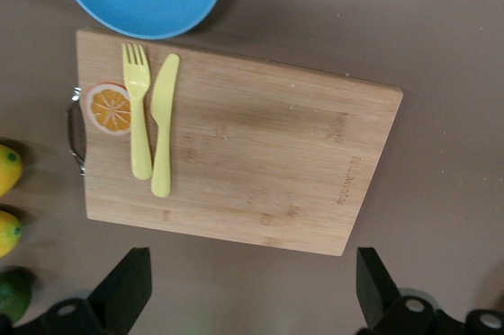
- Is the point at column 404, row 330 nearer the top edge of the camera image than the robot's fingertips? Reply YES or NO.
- NO.
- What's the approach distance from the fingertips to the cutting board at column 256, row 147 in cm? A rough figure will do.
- Looks like 22cm.
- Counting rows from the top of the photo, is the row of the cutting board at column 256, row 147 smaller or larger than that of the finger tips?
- The row number is smaller for the cutting board at column 256, row 147.
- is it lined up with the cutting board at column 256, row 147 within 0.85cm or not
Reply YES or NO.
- NO
